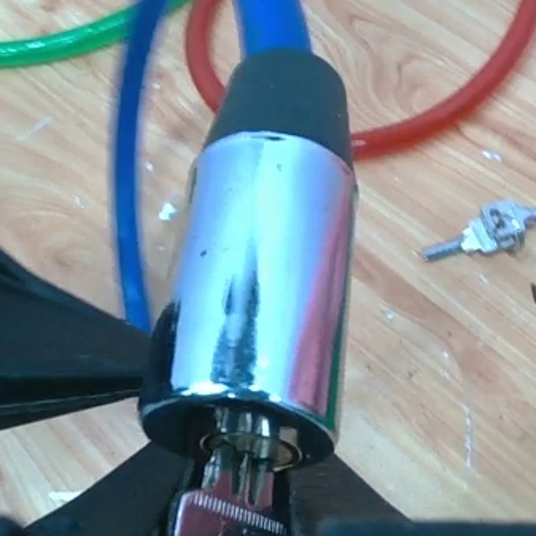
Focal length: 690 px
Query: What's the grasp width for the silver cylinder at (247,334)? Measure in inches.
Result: ~0.9 inches.
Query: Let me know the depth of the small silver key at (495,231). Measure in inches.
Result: ~12.3 inches.
